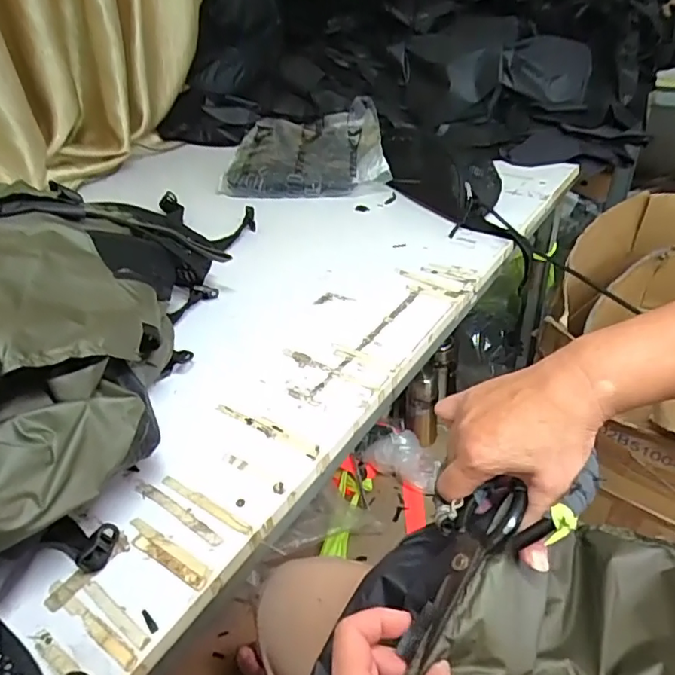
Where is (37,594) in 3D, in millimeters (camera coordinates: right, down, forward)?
(-222, 189, 398)

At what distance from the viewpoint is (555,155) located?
37.80 inches

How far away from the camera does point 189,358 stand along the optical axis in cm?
58.0

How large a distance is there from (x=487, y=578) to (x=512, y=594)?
0.02 meters

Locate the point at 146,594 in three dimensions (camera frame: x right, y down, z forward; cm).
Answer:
(-13.9, 18.8, 39.3)

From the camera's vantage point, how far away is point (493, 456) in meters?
0.35

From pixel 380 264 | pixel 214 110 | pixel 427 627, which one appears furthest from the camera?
pixel 214 110

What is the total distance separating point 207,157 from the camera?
1059mm

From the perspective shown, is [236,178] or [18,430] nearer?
[18,430]

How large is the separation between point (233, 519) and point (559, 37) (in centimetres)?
120.7

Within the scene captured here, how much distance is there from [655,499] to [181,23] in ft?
3.80

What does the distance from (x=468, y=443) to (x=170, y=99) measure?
1.00 metres

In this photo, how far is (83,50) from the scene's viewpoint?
912 millimetres

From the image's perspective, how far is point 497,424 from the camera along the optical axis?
1.177ft

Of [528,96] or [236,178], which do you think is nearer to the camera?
[236,178]

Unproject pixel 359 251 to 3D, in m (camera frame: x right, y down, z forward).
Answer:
(0.031, -0.121, 0.755)

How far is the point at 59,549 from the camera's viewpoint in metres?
0.42

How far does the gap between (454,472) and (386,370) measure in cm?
20.7

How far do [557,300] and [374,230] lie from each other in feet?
1.29

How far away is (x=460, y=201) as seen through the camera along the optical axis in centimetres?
78.8

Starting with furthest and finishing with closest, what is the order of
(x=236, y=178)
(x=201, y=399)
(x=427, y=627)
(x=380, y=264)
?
(x=236, y=178) > (x=380, y=264) > (x=201, y=399) > (x=427, y=627)

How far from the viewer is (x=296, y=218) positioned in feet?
2.71
